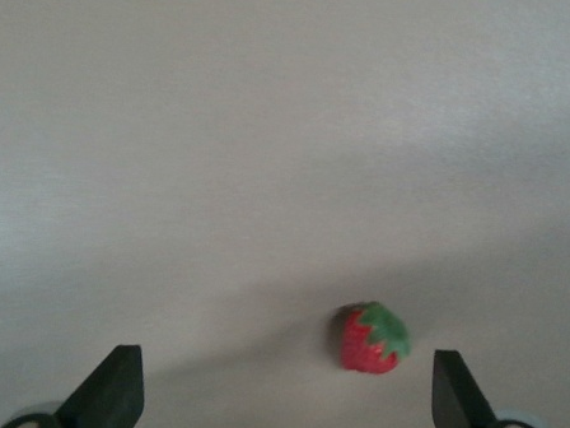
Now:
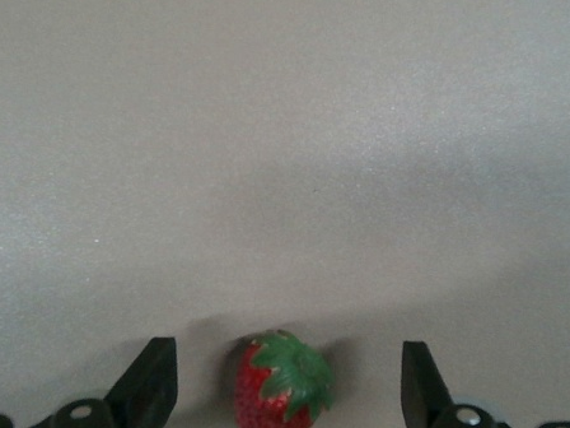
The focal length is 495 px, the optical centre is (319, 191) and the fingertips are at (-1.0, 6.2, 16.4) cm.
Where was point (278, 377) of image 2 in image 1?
[377, 333]
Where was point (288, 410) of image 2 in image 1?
[382, 355]
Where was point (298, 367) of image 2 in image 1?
[388, 326]
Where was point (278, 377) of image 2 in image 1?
[377, 333]
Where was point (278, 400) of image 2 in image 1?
[377, 347]
